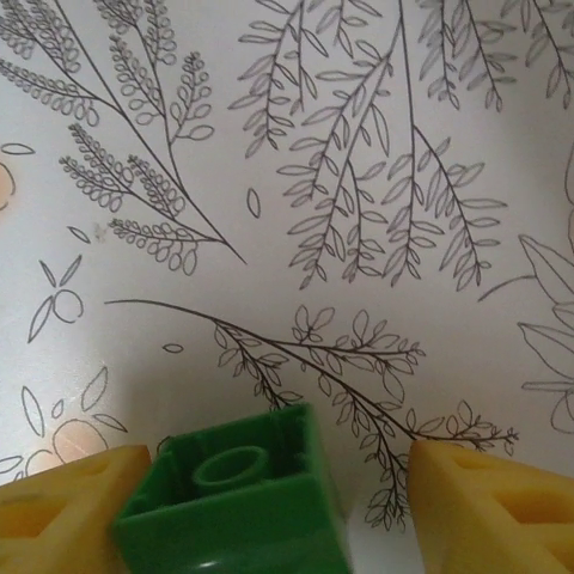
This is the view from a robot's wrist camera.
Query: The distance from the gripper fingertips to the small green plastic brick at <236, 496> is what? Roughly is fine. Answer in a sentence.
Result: The gap from the gripper tips to the small green plastic brick at <236, 496> is around 3 cm.
